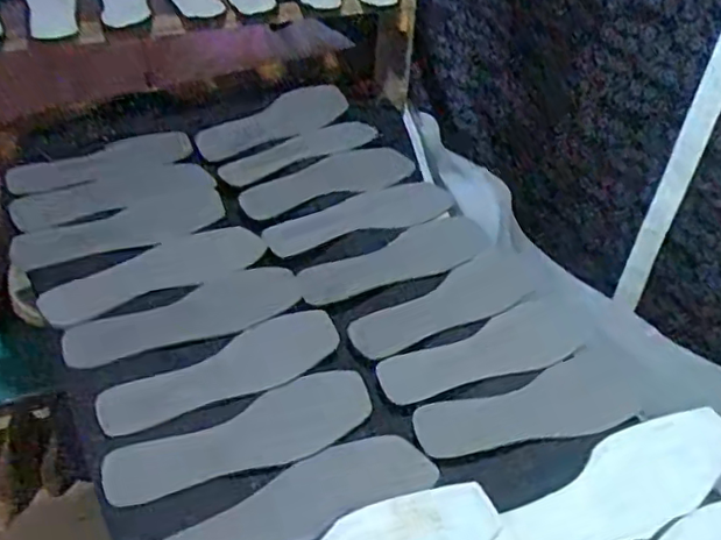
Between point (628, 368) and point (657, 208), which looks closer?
point (628, 368)

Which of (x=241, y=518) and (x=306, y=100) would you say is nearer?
(x=241, y=518)

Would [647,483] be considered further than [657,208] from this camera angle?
No

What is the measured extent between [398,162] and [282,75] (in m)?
0.431

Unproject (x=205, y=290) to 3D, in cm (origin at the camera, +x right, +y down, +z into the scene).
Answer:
(-17.3, 2.3, 78.1)

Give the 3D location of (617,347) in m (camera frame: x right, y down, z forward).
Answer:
(0.275, 0.083, 0.748)

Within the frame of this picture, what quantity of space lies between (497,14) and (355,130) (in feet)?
0.864

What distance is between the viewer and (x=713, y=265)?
75.9cm

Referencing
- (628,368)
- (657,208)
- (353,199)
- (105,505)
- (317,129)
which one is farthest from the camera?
(317,129)

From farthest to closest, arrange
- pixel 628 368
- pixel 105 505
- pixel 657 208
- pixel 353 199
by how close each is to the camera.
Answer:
pixel 353 199
pixel 657 208
pixel 628 368
pixel 105 505

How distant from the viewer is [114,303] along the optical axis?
755mm

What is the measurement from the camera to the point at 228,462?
609mm

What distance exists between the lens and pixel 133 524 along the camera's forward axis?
1.832 feet

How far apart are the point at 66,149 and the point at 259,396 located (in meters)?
0.551

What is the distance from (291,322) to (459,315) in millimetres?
182

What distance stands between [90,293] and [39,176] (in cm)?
27.4

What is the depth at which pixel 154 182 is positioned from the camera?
0.955m

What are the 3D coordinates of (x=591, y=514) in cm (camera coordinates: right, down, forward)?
(19.2, 20.4, 58.2)

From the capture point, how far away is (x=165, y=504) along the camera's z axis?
0.577 m

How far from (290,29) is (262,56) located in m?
0.111

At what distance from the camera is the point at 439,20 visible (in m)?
1.055

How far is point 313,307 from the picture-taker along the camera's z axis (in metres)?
0.754

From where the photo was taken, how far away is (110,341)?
2.332 feet
